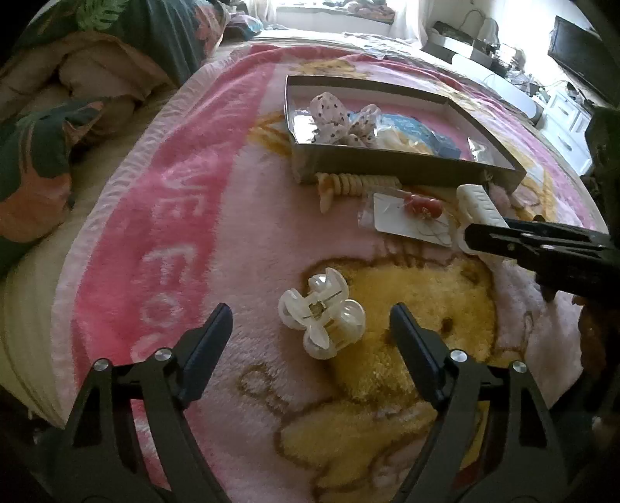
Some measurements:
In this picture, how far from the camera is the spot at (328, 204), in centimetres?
Close to 18.5 centimeters.
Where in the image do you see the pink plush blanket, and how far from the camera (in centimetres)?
(186, 217), 17.4 centimeters
